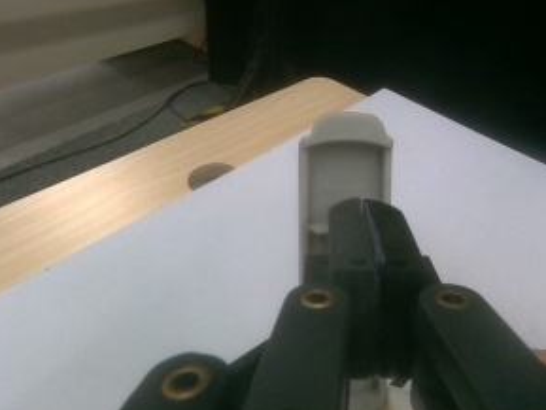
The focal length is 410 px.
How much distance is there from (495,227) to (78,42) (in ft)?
4.605

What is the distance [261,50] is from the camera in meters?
1.377

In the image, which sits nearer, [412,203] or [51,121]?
[412,203]

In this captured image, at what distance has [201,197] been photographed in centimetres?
34.3

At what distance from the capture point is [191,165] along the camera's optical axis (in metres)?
0.405

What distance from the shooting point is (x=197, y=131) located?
448 millimetres

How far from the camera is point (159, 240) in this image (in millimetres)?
308

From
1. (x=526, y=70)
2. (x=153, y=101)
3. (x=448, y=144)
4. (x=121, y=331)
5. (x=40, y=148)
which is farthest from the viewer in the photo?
(x=153, y=101)

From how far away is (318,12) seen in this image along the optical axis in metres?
1.065

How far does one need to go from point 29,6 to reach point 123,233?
1203 mm

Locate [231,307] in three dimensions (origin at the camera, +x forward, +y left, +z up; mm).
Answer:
(269, 26, -66)

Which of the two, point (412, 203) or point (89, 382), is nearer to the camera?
point (89, 382)

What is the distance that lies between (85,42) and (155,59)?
0.671m

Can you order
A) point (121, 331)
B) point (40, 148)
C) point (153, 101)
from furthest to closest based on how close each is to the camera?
point (153, 101) > point (40, 148) > point (121, 331)

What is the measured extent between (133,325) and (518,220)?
1.028 feet

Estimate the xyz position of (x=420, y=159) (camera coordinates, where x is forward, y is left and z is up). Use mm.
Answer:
(393, -146, 45)

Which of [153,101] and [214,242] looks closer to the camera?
[214,242]

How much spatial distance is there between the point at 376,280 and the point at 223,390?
36 mm

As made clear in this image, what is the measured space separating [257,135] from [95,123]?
136.5 centimetres

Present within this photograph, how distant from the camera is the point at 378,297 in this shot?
7.9 cm

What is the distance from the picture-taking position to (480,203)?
0.350 metres

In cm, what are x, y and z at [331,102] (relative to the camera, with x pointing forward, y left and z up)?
(50.4, -7.3, 12.6)

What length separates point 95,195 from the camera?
1.217ft
